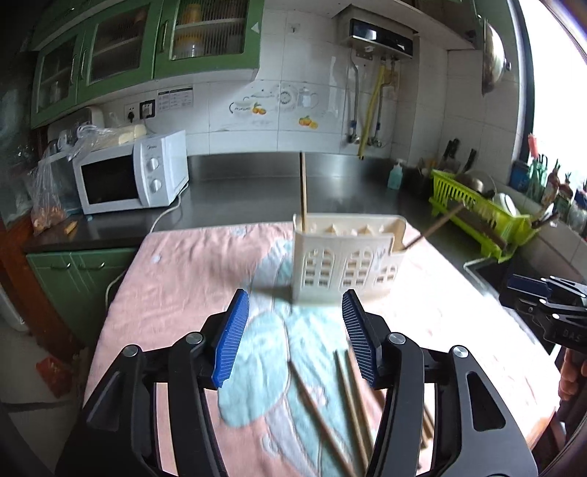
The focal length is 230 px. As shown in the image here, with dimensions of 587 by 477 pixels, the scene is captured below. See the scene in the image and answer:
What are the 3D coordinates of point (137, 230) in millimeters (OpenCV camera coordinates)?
(-495, -21, 584)

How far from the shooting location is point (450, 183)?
702 mm

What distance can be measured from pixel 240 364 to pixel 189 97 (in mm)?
1060

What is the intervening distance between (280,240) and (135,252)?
457 millimetres

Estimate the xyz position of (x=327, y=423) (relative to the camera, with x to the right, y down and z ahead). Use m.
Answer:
(0.039, 0.228, 0.205)

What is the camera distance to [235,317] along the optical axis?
3.65 inches

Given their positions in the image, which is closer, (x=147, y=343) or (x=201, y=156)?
(x=147, y=343)

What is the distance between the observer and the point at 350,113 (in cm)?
101.5

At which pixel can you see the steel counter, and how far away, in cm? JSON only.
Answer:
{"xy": [256, 183], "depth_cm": 97.5}

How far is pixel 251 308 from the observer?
1.198 ft

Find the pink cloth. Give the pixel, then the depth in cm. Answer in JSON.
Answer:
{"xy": [176, 286], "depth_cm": 38.5}

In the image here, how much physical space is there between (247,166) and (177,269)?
73.7 cm

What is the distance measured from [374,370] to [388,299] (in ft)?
1.211

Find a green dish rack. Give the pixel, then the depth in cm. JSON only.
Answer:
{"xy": [480, 216], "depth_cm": 57.9}

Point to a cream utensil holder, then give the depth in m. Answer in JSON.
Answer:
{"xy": [345, 264], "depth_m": 0.334}

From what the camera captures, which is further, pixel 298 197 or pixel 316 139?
pixel 316 139

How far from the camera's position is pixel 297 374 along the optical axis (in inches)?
10.46

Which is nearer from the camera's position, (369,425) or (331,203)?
(369,425)

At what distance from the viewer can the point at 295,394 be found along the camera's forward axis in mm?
241

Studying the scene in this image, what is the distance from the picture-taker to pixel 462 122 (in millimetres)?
821

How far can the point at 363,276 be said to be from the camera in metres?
0.352

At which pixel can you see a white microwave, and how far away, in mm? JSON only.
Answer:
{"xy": [128, 176], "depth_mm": 606}
